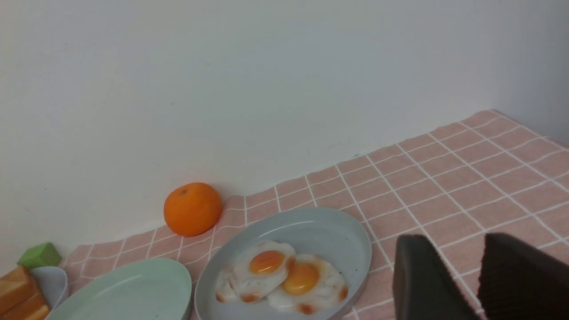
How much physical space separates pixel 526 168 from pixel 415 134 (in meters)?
0.172

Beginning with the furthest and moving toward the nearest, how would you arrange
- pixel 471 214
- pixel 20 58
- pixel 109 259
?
pixel 109 259 → pixel 20 58 → pixel 471 214

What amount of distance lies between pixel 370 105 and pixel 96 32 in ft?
1.181

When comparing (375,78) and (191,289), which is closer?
(191,289)

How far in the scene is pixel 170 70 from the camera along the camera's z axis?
1.669 ft

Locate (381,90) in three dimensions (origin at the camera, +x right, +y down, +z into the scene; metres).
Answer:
(0.123, -0.107, 0.556)

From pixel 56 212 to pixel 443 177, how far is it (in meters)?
0.531

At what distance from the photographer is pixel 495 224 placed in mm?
394

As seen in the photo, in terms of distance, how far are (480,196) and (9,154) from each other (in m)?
0.586

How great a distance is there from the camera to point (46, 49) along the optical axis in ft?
1.578

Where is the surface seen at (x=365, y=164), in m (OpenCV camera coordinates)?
(0.104, -0.004, 0.575)

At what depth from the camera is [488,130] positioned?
0.544 metres

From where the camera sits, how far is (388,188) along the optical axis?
504 mm

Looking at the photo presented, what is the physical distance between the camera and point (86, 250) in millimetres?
600

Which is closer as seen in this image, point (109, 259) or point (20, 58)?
point (20, 58)

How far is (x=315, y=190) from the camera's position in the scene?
0.557 meters

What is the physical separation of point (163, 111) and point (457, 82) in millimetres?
404

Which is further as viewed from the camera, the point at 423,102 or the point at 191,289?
the point at 423,102

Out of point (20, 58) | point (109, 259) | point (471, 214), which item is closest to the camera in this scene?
point (471, 214)

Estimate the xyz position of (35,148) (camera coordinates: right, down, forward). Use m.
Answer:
(-0.338, -0.025, 0.533)

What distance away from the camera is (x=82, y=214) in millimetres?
586

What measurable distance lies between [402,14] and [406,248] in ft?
1.580

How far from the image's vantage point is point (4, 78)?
0.489 m
